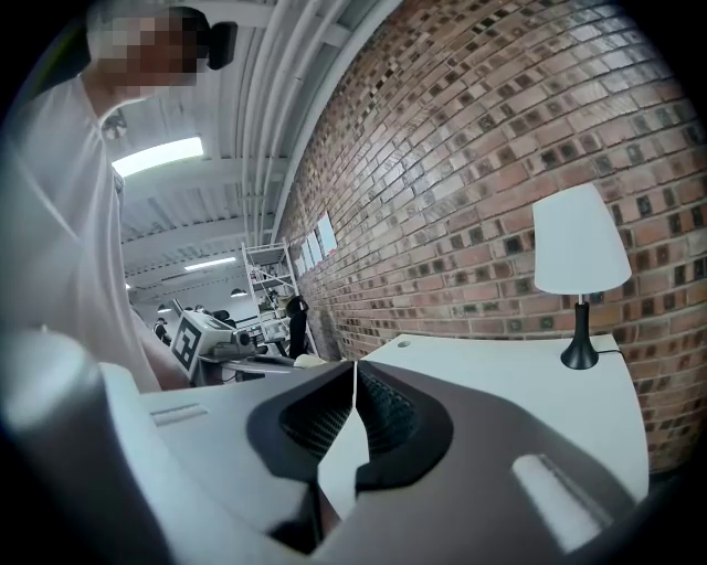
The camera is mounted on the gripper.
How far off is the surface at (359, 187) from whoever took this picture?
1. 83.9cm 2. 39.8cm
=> 1
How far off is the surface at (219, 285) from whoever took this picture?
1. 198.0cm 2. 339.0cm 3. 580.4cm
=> 2
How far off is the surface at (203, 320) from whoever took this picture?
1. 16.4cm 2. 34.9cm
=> 1
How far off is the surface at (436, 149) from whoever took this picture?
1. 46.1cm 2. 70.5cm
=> 1
